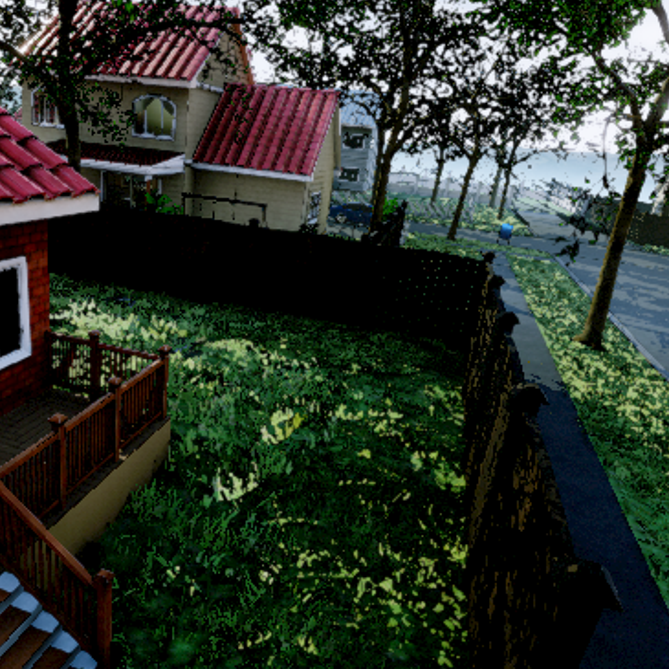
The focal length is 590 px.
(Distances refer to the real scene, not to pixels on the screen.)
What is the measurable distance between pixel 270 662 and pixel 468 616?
2313 millimetres

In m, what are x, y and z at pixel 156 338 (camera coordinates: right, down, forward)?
(-4.26, 0.11, 13.44)

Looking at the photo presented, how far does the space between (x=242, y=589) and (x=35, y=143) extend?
614cm

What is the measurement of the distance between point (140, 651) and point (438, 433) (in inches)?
275

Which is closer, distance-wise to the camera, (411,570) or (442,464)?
(411,570)

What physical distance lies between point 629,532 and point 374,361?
6089 mm

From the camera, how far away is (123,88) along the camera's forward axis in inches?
948

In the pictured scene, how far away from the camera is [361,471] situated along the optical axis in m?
9.05

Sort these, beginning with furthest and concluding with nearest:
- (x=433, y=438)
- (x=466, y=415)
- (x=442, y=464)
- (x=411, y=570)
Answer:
(x=466, y=415)
(x=433, y=438)
(x=442, y=464)
(x=411, y=570)

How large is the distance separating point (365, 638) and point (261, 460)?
3.24 metres

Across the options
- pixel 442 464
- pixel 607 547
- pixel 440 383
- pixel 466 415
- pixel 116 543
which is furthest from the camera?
pixel 440 383

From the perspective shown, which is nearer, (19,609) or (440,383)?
(19,609)

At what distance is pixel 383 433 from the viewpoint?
10501mm

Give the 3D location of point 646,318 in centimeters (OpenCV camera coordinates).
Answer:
(1120, -47, 2383)

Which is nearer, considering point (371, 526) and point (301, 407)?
point (371, 526)

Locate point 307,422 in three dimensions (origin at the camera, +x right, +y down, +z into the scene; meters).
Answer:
(-0.54, 1.56, 10.18)

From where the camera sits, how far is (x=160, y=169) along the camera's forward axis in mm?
22504

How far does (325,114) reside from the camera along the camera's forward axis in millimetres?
25945

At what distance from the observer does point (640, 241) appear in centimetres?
4827

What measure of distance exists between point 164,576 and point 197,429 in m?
3.56

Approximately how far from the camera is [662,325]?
23010 mm

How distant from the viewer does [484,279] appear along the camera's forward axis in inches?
566

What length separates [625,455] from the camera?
454 inches
